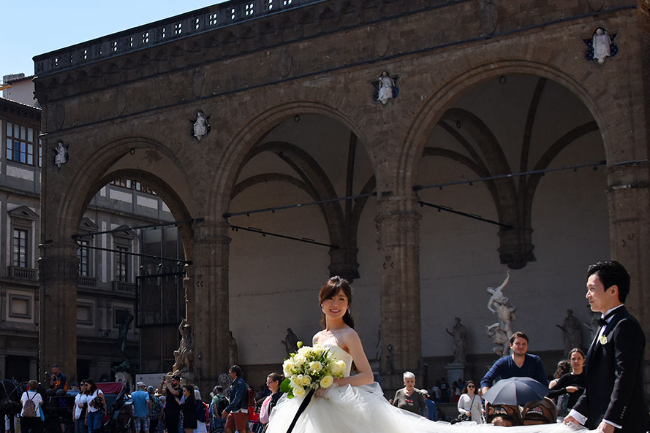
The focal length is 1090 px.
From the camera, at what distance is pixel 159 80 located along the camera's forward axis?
31.8 meters

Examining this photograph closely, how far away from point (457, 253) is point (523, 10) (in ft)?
31.4

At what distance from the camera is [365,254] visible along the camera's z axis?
35.0m

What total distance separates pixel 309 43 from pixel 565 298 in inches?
396

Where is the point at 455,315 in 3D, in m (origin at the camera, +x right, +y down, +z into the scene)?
(3.91, 2.97, 32.79)

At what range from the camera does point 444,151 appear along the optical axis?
32.8 m

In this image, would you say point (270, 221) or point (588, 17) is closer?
point (588, 17)

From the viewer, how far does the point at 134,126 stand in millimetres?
32051

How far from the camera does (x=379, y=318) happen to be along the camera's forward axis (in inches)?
1330

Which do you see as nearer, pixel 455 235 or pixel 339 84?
pixel 339 84

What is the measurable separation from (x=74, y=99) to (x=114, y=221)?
52.2 feet

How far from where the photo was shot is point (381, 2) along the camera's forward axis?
27.7 meters

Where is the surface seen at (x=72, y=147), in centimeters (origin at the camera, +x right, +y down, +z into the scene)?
(-771, -212, 3344)

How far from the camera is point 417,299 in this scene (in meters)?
26.6

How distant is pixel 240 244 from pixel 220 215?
7.75 m

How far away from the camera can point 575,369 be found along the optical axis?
467 inches

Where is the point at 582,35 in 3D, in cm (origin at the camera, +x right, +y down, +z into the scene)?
(580, -409, 2485)

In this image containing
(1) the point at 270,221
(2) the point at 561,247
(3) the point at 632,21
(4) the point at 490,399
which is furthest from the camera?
(1) the point at 270,221

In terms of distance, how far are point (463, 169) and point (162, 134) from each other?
898 centimetres

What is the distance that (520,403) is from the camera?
9.09m

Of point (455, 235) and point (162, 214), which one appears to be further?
point (162, 214)

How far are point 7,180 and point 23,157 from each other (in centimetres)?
157

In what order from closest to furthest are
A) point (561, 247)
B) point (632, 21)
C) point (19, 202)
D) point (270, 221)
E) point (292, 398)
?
point (292, 398), point (632, 21), point (561, 247), point (270, 221), point (19, 202)
